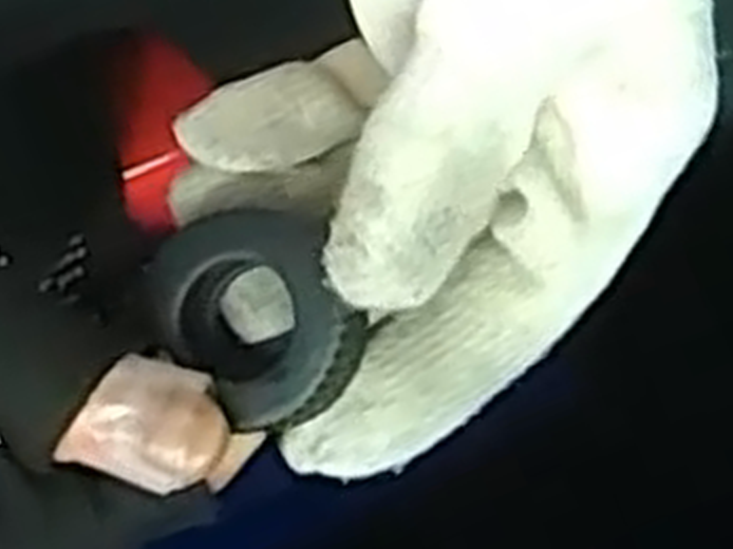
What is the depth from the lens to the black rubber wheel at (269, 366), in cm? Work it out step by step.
Edge pixels: (211, 214), (304, 422)
Real size across the line of sight ≈ 3.9 cm
Size in pixels = √((304 - 211)² + (422 - 214)²) = 228 px
Focal length ≈ 1490 px
Distance from the camera = focal length × real size / size in pixels = 1490 × 3.9 / 228 = 25.5 cm
